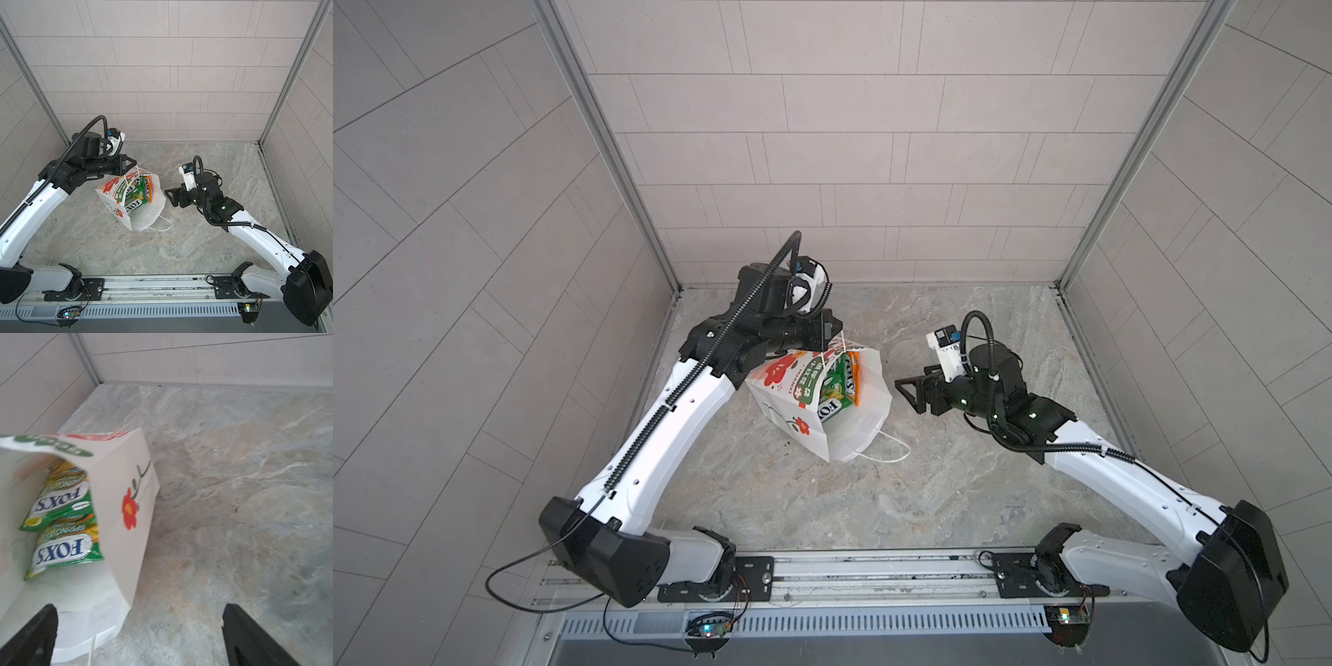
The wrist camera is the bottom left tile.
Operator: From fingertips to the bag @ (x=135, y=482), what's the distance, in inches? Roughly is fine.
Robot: approx 6 inches
